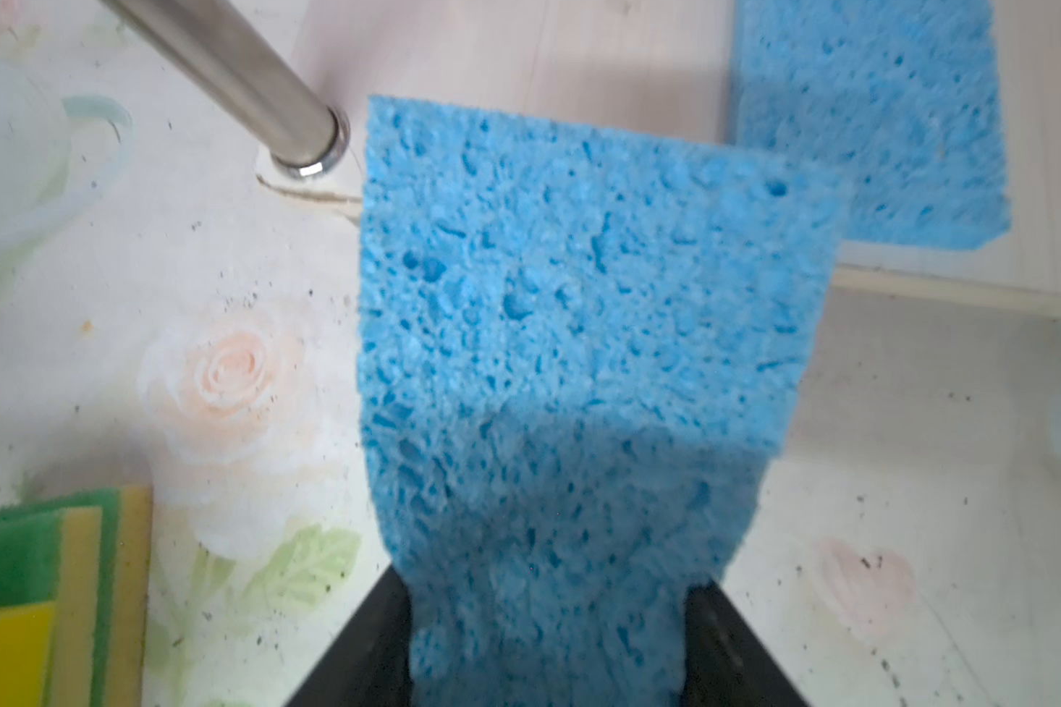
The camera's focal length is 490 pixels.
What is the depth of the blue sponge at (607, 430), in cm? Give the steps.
Physical size ≈ 6.5 cm
Opposite edges: (361, 396), (776, 454)
Size in the image = √((776 − 361)² + (454 − 396)²) = 419 px
Depth = focal length × physical size / size in the image = 490 × 6.5 / 419 = 7.6 cm
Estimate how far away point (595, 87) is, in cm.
17.5
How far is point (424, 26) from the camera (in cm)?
18.9
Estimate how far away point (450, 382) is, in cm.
7.8
